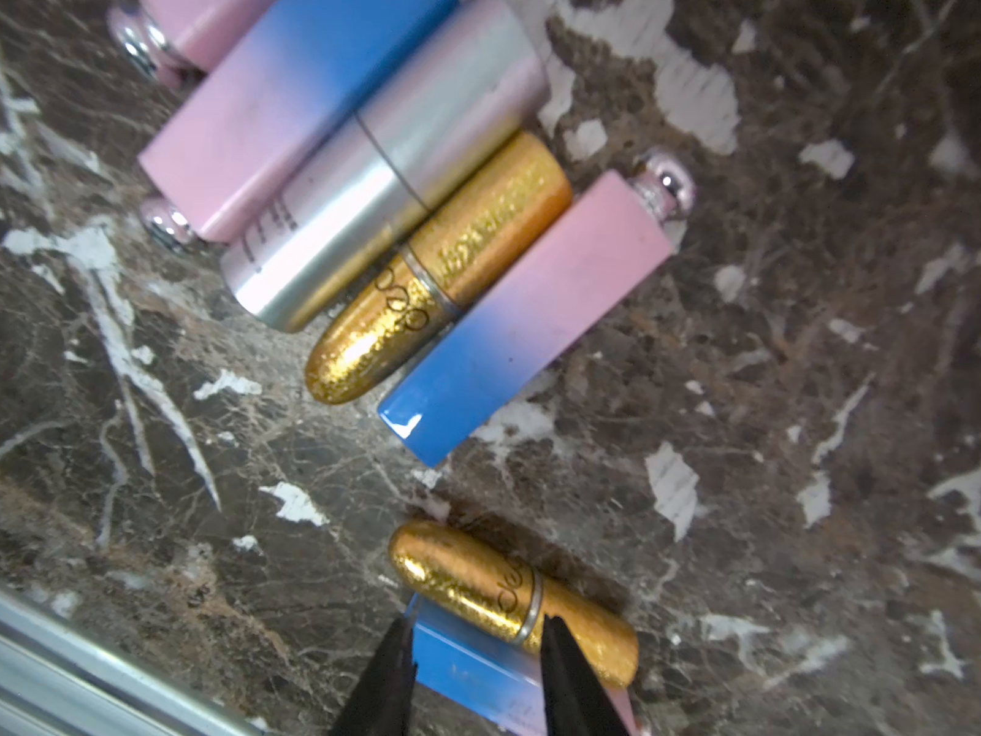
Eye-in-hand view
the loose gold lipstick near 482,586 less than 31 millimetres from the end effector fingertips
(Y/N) Y.
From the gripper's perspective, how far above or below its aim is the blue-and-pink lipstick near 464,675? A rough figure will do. 33 millimetres down.
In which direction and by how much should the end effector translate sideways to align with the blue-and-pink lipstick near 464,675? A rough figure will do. 3 millimetres to the left.
